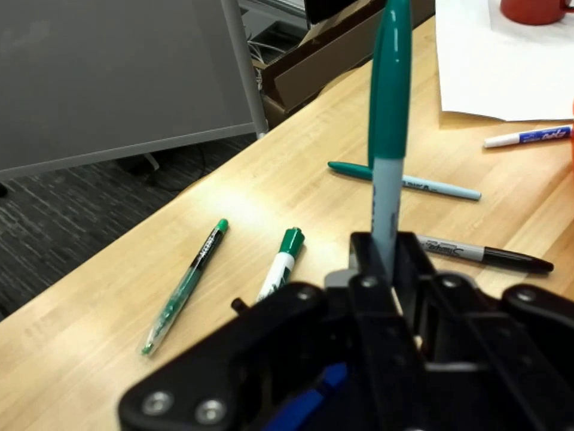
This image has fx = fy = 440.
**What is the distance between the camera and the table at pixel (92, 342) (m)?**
About 0.366 m.

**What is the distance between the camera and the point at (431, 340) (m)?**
About 0.127 m.

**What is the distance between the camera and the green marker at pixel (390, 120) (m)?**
About 0.148 m.

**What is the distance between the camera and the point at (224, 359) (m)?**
About 0.094 m.

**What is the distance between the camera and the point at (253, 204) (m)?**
About 0.425 m.

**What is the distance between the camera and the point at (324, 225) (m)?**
About 0.397 m.

